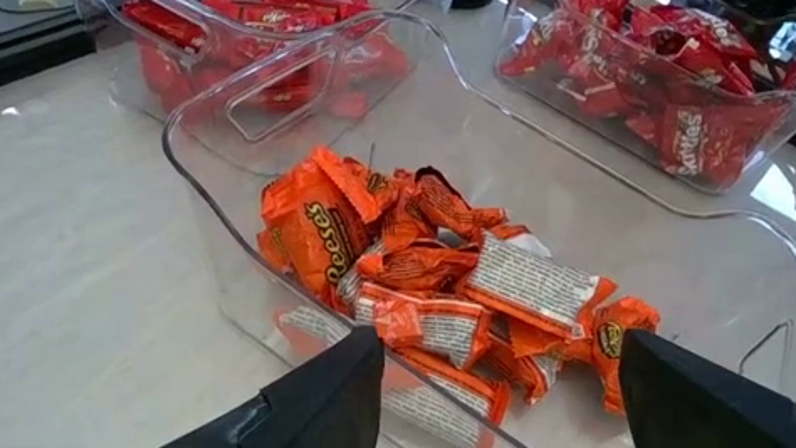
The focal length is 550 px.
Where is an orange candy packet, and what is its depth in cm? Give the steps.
Pixel: (455, 321)
Endpoints: (361, 288), (489, 345)
Size in pixels = sqrt((489 - 361)**2 + (345 - 288)**2) = 140 px
Real size ~ 6.9 cm
Depth = focal length * real size / size in pixels = 550 * 6.9 / 140 = 27.1 cm
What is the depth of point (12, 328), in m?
0.249
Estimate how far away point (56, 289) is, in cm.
26.5
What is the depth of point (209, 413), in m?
0.248
